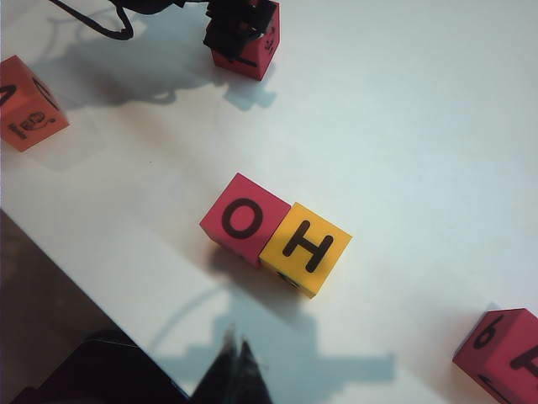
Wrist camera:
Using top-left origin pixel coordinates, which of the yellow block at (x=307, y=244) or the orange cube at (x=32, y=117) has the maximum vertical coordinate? the yellow block
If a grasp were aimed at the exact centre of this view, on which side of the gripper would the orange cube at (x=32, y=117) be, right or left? left
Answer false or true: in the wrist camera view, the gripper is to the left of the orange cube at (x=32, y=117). false
